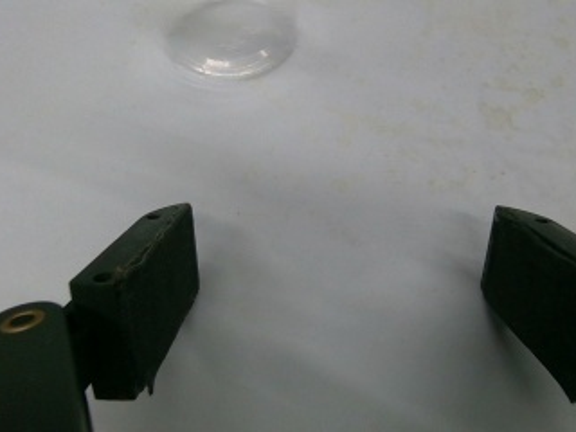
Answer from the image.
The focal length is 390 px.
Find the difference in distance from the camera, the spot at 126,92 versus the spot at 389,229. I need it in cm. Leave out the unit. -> 2.7
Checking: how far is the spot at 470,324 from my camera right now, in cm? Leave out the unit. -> 9.8
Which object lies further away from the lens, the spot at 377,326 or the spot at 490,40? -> spot at 490,40
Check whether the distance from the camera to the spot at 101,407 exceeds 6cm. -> Yes
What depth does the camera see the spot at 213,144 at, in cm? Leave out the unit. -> 12.7
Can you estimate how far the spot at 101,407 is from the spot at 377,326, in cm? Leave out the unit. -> 6.5
